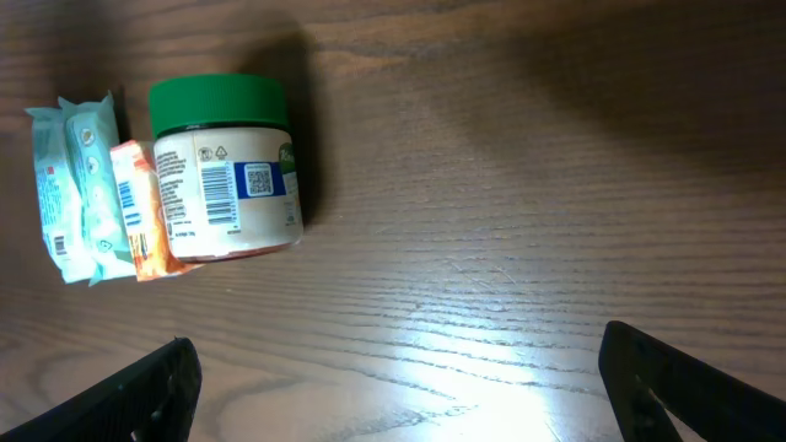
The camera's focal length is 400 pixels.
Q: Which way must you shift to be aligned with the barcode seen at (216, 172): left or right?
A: Relative to the end effector, the barcode seen at (216, 172) falls on the left.
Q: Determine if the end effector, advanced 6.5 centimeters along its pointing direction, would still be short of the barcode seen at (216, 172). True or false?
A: true
